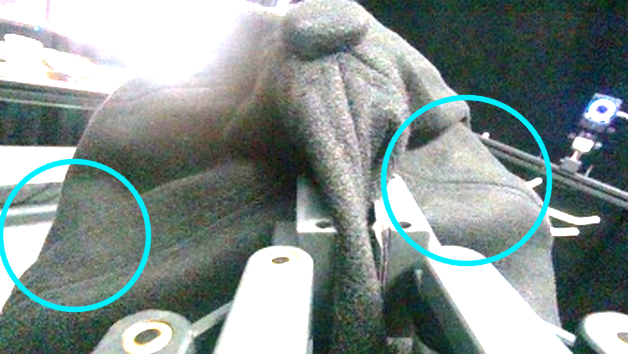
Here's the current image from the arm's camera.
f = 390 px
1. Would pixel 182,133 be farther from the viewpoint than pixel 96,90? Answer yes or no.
No
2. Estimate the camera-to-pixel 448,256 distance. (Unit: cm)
7.6 centimetres
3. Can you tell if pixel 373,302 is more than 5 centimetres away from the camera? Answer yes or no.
Yes
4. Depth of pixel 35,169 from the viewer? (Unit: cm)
162.8 centimetres
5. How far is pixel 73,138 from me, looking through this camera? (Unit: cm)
200.9 centimetres
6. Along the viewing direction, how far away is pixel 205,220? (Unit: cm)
11.2 centimetres
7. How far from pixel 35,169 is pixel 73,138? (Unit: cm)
42.2 centimetres
